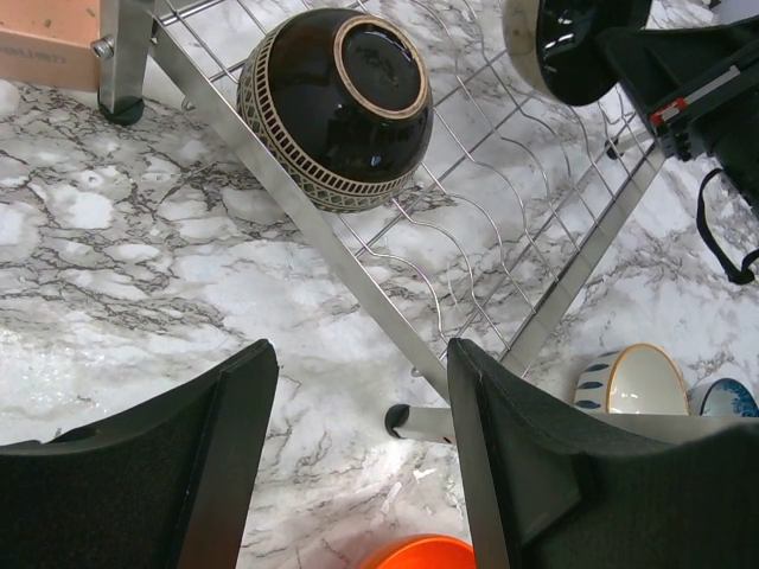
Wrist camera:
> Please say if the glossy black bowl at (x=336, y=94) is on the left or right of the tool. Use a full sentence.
The glossy black bowl at (x=336, y=94) is positioned to the gripper's left.
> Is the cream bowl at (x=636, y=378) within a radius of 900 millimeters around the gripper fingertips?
Yes
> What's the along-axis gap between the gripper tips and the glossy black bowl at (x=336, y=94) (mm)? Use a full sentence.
Ignoring sideways offset, the glossy black bowl at (x=336, y=94) is ahead of the fingertips along the gripper's axis by 126 millimeters.
